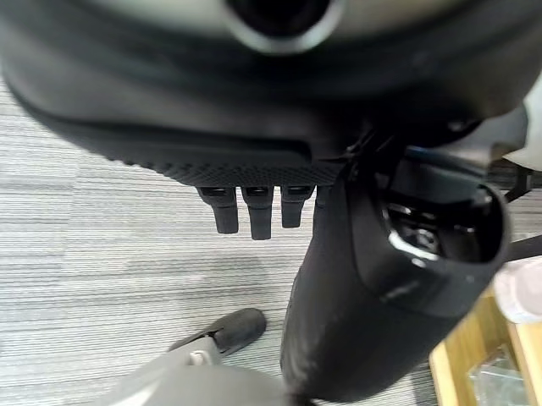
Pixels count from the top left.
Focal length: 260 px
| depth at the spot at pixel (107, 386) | 487 mm |
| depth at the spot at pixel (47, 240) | 509 mm |
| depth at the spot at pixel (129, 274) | 523 mm |
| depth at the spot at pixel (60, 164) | 535 mm |
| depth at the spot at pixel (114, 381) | 490 mm |
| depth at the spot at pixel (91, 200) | 534 mm |
